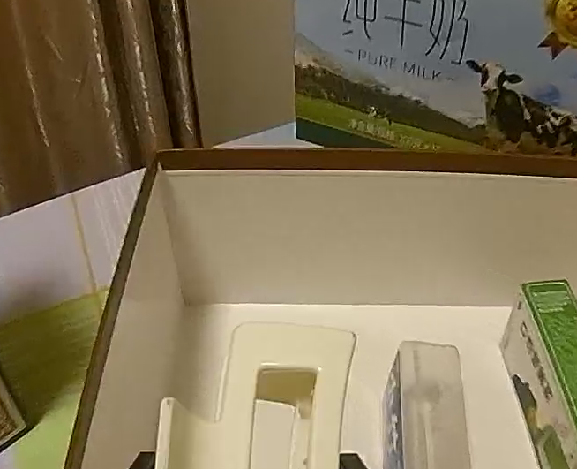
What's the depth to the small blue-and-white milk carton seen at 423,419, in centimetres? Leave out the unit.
30.7
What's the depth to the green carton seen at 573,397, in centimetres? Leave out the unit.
28.8
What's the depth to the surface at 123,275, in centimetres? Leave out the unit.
27.6
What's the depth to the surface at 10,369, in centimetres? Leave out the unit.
37.2
